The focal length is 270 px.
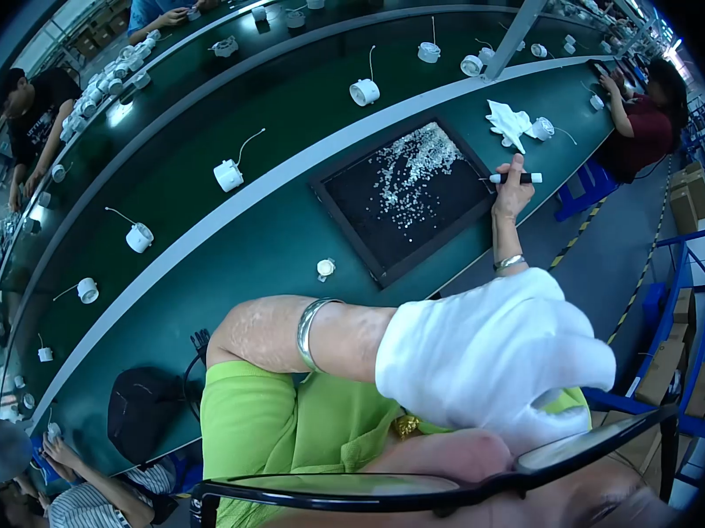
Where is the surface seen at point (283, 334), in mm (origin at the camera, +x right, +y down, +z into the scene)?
(-55, 56, 205)

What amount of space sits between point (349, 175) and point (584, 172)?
193.3cm

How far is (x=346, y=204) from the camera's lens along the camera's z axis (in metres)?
0.436

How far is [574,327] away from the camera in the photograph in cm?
8.6

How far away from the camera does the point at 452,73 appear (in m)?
0.524

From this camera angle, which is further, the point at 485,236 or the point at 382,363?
the point at 485,236

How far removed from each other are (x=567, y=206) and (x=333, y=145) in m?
1.689

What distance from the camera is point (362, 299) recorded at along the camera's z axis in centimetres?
43.3

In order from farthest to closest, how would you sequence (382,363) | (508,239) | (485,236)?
(485,236), (508,239), (382,363)

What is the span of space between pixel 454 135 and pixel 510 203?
18.0 centimetres

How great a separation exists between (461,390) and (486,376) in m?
0.013

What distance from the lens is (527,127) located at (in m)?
0.500

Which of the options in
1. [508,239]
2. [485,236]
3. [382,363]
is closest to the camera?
[382,363]

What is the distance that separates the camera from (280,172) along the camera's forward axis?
0.445m

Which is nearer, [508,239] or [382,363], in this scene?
[382,363]

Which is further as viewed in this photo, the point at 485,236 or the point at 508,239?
the point at 485,236

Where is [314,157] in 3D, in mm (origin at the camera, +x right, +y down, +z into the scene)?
(-65, -188, 446)

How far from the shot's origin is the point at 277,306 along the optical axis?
0.721ft

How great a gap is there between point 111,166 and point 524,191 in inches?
36.06

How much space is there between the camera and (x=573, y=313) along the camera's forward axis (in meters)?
0.091

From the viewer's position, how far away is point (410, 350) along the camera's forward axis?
0.455 feet

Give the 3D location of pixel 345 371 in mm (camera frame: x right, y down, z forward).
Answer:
(-4, 71, 169)

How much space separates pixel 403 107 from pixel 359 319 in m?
0.490
